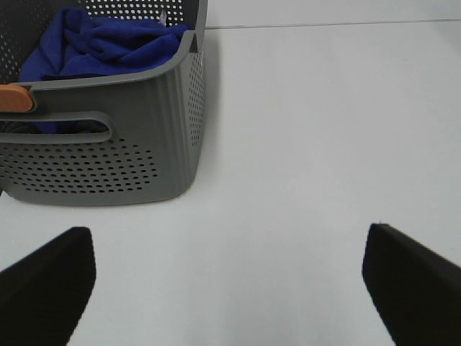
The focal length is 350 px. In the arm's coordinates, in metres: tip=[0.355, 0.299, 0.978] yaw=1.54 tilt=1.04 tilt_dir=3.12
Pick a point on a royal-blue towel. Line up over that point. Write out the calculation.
Royal-blue towel: at (101, 43)
Where the gripper would land: below the image
Gap right in the image ≈ -0.172 m
Gap up in the image ≈ 0.377 m
Image right, in the arm's axes = (cos(yaw), sin(yaw)) = (cos(1.54), sin(1.54)) = (0.031, 1.000)
Image up, in the arm's axes = (-sin(yaw), cos(yaw)) = (-1.000, 0.031)
Move = gap right · image right + gap up · image up = -0.172 · (0.031, 1.000) + 0.377 · (-1.000, 0.031) = (-0.382, -0.160) m
Target = tip + move = (0.355, 0.299) + (-0.382, -0.160) = (-0.027, 0.139) m
Distance to move = √((-0.382)² + (-0.160)²) = 0.414 m
Lined up already (within 0.02 m)? 0.414 ≥ 0.02, so no
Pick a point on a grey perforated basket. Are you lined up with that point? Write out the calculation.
Grey perforated basket: at (129, 152)
Where the gripper would land: below the image
Gap right in the image ≈ -0.096 m
Gap up in the image ≈ 0.172 m
Image right, in the arm's axes = (cos(yaw), sin(yaw)) = (cos(1.54), sin(1.54)) = (0.031, 1.000)
Image up, in the arm's axes = (-sin(yaw), cos(yaw)) = (-1.000, 0.031)
Move = gap right · image right + gap up · image up = -0.096 · (0.031, 1.000) + 0.172 · (-1.000, 0.031) = (-0.175, -0.091) m
Target = tip + move = (0.355, 0.299) + (-0.175, -0.091) = (0.180, 0.208) m
Distance to move = √((-0.175)² + (-0.091)²) = 0.197 m
Lined up (within 0.02 m)? 0.197 ≥ 0.02, so no
